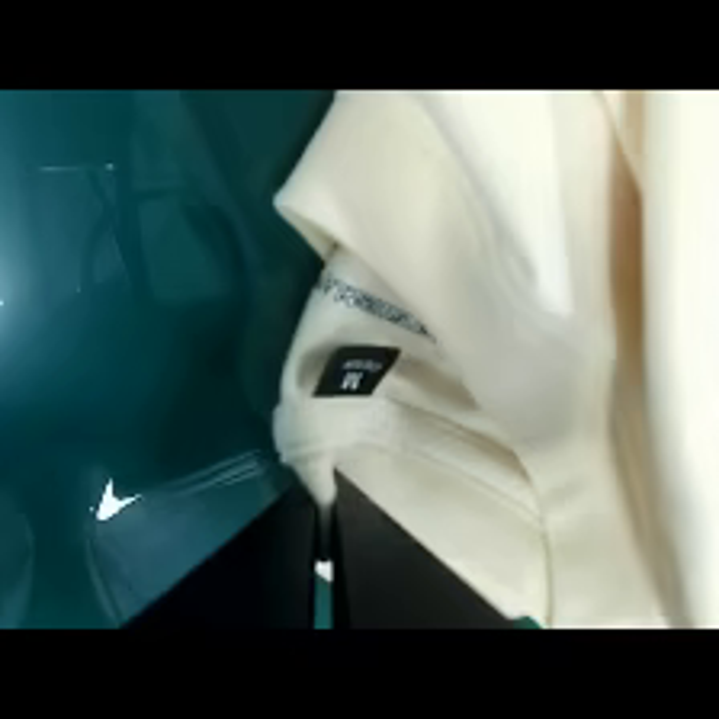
Looking through the camera, the surface at x=24, y=245 is about 14.1cm away.
The distance separating the surface at x=52, y=467 and the surface at x=94, y=296 is roughly 3.6cm.
Straight-line distance, the surface at x=72, y=113 to the surface at x=219, y=223: 3.3cm.
Looking through the camera, the surface at x=72, y=113 is about 13.8cm away.
The distance between the lens and the surface at x=52, y=467 is 15.4cm.
Measured from the camera, the surface at x=94, y=296 is 14.8cm away.
The estimated depth of the surface at x=229, y=239 from the camera is 15.2cm.
